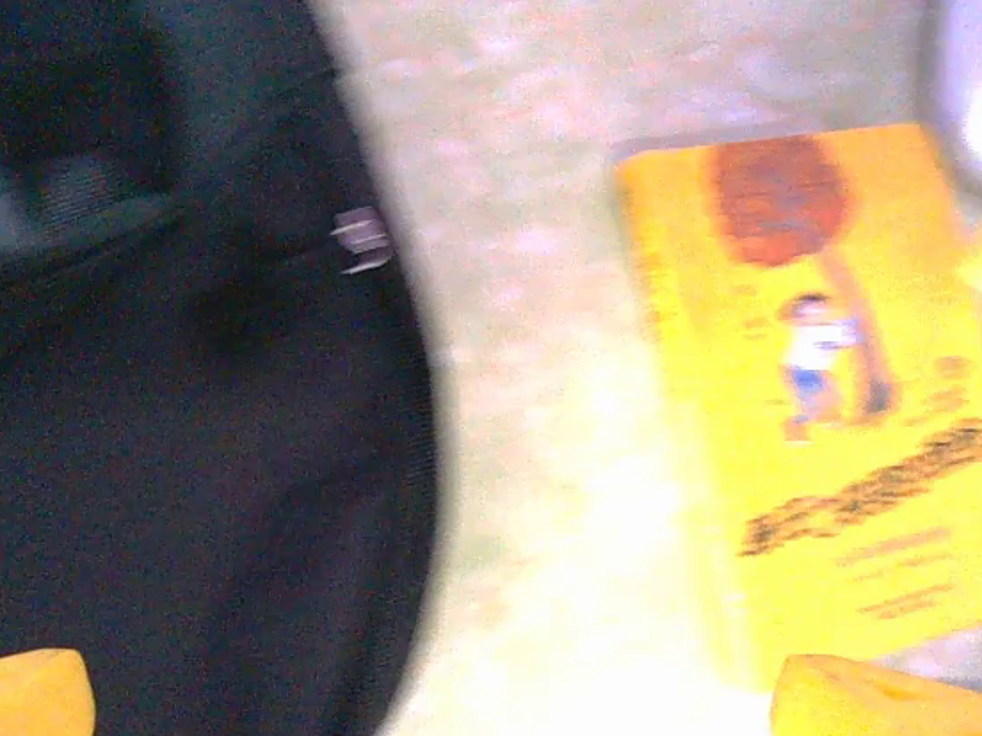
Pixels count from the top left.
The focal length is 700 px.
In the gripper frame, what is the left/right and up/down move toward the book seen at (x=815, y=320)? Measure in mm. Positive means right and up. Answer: (153, -27)
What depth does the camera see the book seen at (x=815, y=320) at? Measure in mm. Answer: 279
